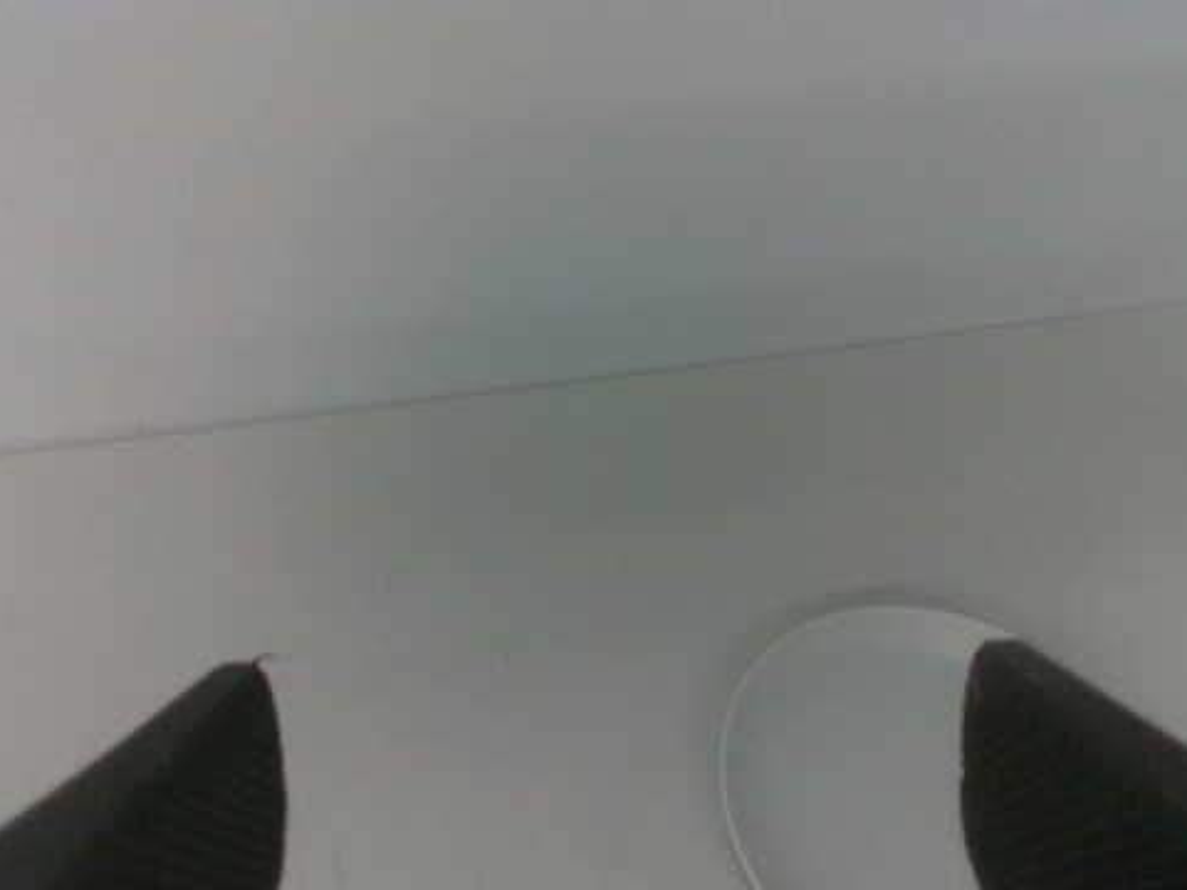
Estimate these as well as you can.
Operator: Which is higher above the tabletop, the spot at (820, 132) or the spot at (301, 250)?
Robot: The spot at (820, 132)
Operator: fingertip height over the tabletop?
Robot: 341 mm
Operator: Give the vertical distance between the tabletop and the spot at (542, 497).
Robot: 0 mm
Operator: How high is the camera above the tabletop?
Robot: 446 mm
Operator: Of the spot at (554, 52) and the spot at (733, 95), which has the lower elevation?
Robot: The spot at (733, 95)
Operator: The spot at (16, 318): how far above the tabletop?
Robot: 92 mm
